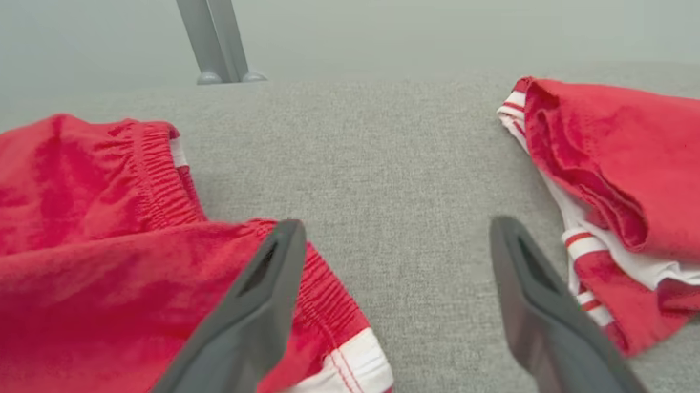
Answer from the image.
Query: Which is farther from the spot the photo was taken from, the point at (385, 177) or the point at (476, 12)?
Result: the point at (476, 12)
Query: please estimate depth for the point at (229, 144)
Roughly is fine.
Result: roughly 31 centimeters
Query: Distance from camera to the point at (519, 243): does it exceed 4 centimeters? (yes/no)
Result: yes
Query: From the point at (35, 353), how far is the point at (229, 144)? Roughly is fine.
Result: roughly 17 centimeters
Query: From this vantage point, how far off is the point at (414, 266)? Roughly is fine.
Result: roughly 22 centimeters
Query: Could you estimate how far the point at (35, 353) is from the camera? Roughly is fine.
Result: roughly 18 centimeters
